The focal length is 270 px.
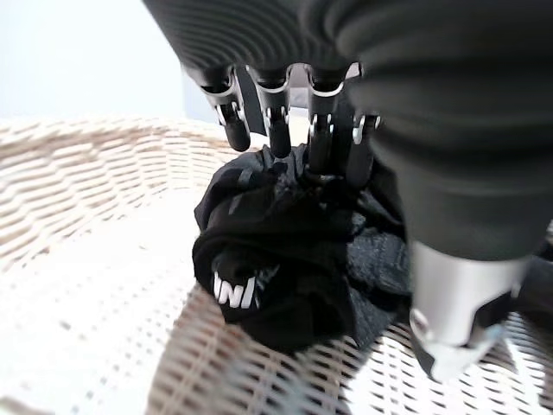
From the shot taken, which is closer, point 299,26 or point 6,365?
point 299,26

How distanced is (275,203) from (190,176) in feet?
0.44

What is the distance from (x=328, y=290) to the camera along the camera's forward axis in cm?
11.4

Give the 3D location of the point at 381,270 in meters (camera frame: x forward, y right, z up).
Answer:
(0.119, 0.043, -0.020)

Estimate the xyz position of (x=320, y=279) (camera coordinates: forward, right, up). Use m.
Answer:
(0.117, 0.017, -0.024)

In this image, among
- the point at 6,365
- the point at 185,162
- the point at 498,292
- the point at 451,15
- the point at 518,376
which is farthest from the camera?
the point at 185,162

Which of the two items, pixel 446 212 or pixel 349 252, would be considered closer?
pixel 446 212

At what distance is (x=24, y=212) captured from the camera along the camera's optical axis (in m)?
0.14

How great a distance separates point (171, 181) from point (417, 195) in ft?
0.70

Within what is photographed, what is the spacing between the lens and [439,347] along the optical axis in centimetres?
7.6

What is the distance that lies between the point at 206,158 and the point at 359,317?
0.18m

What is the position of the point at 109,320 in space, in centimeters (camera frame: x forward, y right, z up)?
(11.6, -7.4, -4.1)

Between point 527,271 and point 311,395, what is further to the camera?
point 527,271

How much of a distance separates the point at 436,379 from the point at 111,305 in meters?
0.13

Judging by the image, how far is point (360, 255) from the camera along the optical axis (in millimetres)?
122

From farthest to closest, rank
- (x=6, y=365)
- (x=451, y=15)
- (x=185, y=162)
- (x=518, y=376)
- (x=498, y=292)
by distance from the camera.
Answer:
1. (x=185, y=162)
2. (x=518, y=376)
3. (x=6, y=365)
4. (x=498, y=292)
5. (x=451, y=15)

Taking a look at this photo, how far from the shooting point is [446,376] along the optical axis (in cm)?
8.5

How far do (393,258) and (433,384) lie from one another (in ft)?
0.18

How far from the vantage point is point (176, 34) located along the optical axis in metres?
0.07

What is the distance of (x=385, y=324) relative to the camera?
0.12 metres

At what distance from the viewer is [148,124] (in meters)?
0.21

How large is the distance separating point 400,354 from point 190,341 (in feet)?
0.31

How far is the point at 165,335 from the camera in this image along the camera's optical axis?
115 mm
